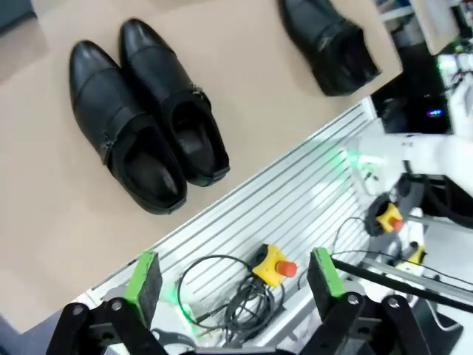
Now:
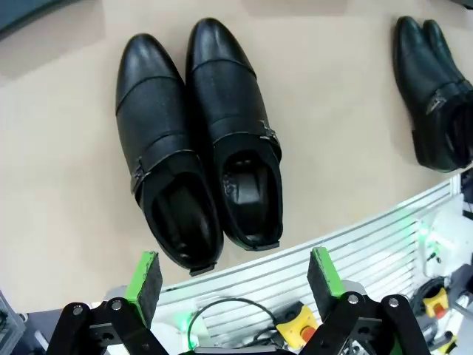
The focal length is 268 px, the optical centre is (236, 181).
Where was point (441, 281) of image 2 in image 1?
[387, 197]
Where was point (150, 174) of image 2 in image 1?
[117, 139]
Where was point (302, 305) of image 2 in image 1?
[267, 245]
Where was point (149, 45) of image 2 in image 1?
[90, 48]
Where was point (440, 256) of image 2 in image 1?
[375, 174]
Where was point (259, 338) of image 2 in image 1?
[241, 288]
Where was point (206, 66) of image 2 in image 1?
[138, 54]
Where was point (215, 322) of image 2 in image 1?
[198, 285]
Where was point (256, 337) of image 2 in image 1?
[239, 289]
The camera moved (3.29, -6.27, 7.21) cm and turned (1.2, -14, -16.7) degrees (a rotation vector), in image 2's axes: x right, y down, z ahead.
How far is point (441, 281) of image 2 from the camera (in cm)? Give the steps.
Same point in image 1: (387, 197)
Lens distortion: too large to triangulate
Depth ≈ 62.4 cm
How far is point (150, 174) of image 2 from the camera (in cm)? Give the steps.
Same point in image 1: (117, 139)
Lens distortion: too large to triangulate
Depth ≈ 23.8 cm
